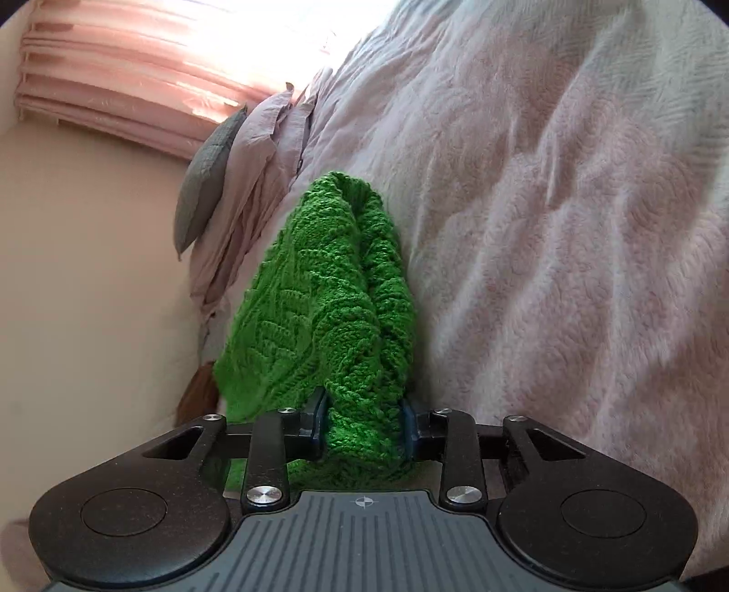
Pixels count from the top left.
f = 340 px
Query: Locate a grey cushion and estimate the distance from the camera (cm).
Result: (205,178), 80 centimetres
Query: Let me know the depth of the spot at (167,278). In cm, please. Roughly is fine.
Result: roughly 146 centimetres
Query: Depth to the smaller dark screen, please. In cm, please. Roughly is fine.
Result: I can't tell, because I don't see any smaller dark screen.
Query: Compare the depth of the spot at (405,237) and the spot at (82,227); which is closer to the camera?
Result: the spot at (405,237)
